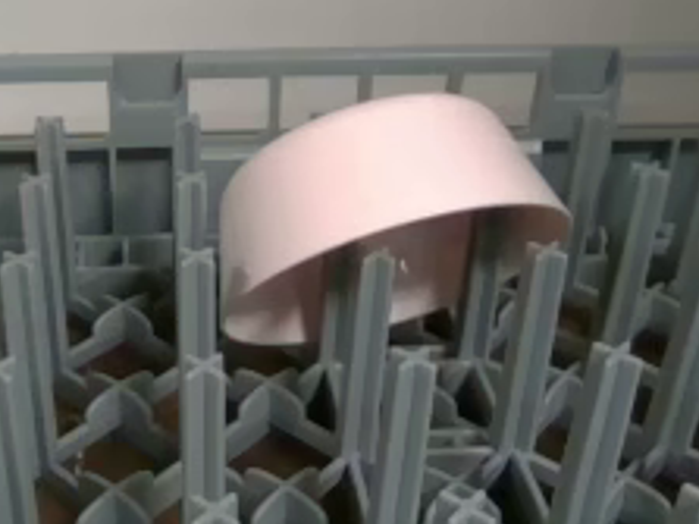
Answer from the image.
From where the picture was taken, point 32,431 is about 32.2 cm away.
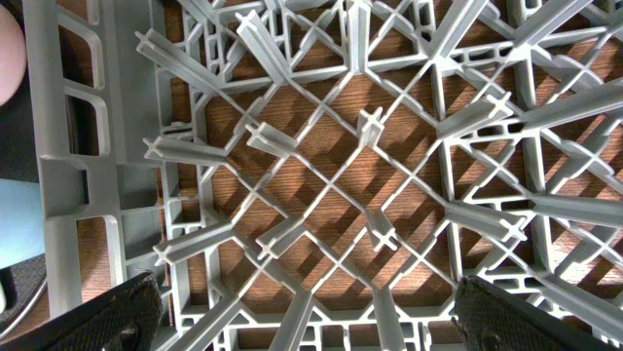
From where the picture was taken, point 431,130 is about 22.4 cm away.
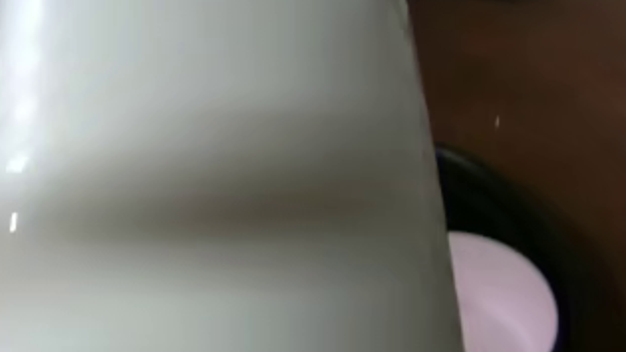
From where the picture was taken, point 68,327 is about 6.4 cm away.
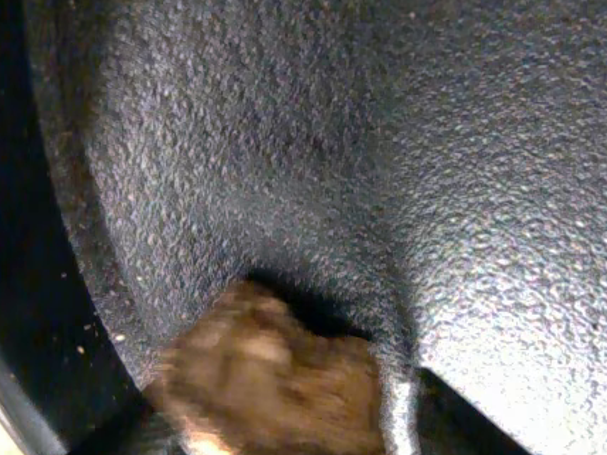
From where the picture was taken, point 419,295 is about 8.9 cm away.
